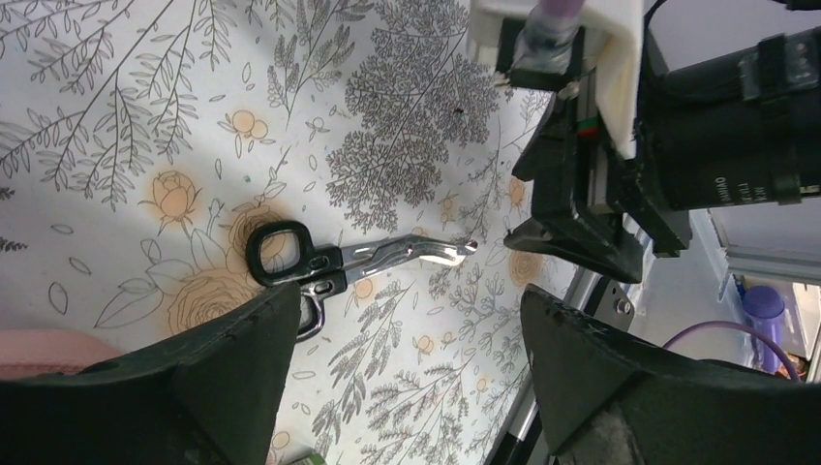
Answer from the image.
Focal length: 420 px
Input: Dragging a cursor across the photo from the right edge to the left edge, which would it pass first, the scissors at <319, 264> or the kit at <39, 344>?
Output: the scissors
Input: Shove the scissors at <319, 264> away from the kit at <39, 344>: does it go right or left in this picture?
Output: right
